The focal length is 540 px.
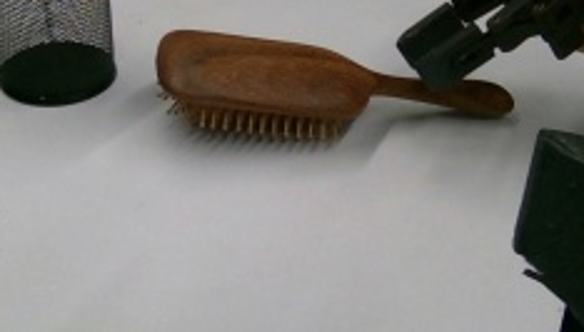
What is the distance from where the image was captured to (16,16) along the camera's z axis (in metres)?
0.304

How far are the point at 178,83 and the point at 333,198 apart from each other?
110 mm

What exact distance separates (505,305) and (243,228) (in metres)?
0.129

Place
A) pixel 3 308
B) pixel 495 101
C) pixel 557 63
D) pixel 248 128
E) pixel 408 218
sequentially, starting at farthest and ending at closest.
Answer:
pixel 557 63 → pixel 495 101 → pixel 248 128 → pixel 408 218 → pixel 3 308

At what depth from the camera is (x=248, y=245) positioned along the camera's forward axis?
27.6 cm

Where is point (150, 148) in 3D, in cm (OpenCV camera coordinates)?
(-8.7, -1.1, 32.6)

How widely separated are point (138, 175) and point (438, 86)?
19.0 centimetres

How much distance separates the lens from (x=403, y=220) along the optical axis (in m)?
0.306

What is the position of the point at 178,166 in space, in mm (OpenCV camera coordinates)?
(-68, 0, 317)

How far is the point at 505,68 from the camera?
465 millimetres

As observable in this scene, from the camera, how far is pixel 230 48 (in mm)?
331

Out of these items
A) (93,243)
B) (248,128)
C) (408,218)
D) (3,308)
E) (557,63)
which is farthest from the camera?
(557,63)

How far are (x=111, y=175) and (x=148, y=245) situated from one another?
5.8cm

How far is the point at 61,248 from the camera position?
0.256 m

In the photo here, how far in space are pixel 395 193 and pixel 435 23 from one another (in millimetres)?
111

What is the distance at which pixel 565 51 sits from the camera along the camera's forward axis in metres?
0.317

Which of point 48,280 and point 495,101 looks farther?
point 495,101

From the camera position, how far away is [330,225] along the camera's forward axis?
0.295 metres

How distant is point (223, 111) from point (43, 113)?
122mm

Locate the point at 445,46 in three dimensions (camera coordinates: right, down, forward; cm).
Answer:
(9.0, -7.2, 33.7)

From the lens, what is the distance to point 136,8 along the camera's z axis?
0.475 metres

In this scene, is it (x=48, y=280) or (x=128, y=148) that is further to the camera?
(x=128, y=148)

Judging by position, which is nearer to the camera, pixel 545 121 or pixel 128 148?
pixel 128 148
